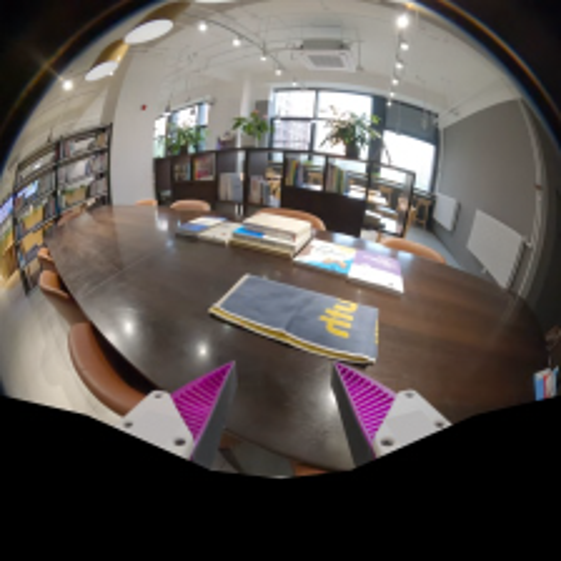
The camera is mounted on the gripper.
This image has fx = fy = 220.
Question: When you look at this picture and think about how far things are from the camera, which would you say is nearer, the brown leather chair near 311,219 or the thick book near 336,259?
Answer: The thick book is in front.

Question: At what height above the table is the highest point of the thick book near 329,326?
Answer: It reaches 18 mm.

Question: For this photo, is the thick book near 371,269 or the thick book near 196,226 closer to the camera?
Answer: Should be the thick book near 371,269.

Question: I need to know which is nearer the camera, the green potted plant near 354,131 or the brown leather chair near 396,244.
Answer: the brown leather chair

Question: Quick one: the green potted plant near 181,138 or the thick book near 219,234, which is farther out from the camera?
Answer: The green potted plant sits farther back.

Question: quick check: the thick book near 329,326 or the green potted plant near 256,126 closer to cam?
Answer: Closer: the thick book

